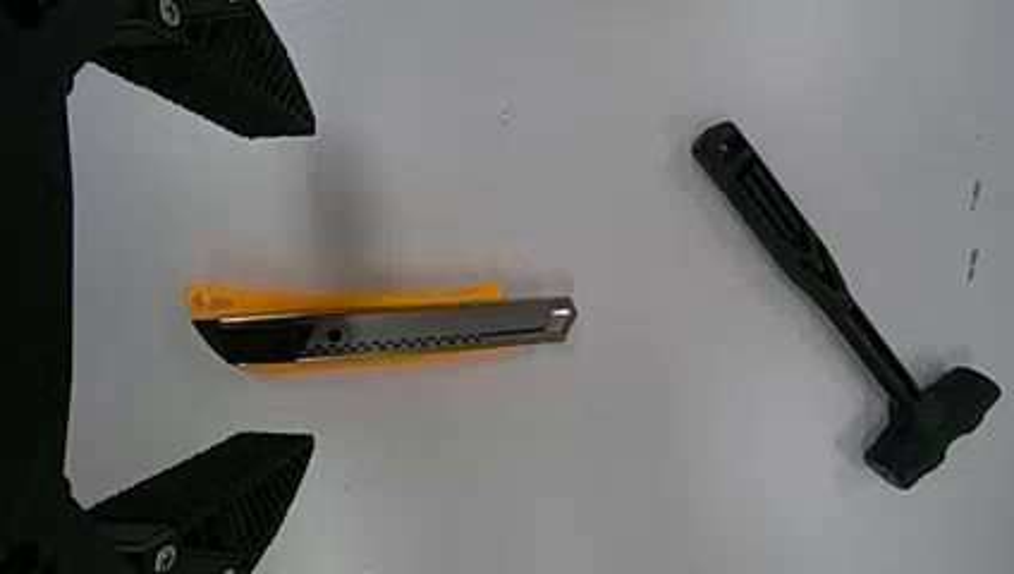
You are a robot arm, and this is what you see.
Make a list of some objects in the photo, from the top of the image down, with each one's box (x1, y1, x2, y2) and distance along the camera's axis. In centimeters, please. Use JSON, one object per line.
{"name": "black hammer", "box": [694, 122, 1002, 490], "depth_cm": 25.8}
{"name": "yellow utility knife", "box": [187, 282, 579, 373], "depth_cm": 19.5}

